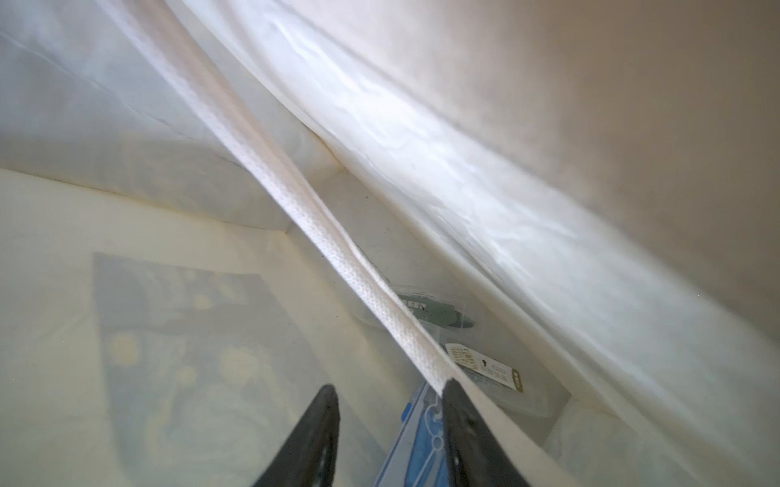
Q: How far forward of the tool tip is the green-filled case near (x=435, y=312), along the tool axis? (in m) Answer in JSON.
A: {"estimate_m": 0.167}
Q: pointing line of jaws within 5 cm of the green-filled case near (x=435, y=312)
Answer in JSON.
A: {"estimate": false}
